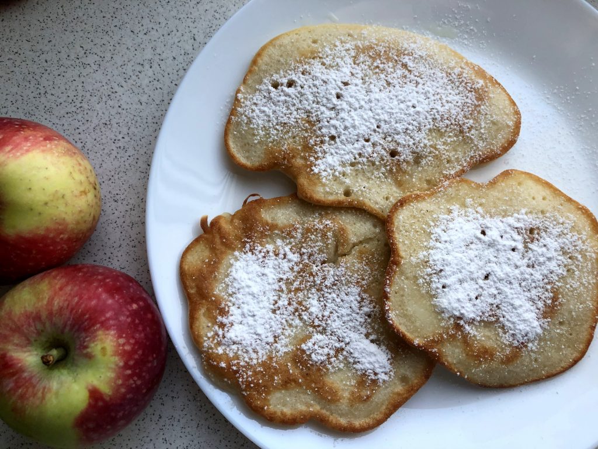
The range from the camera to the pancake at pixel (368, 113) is fourteen inches.
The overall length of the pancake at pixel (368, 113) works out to five inches.
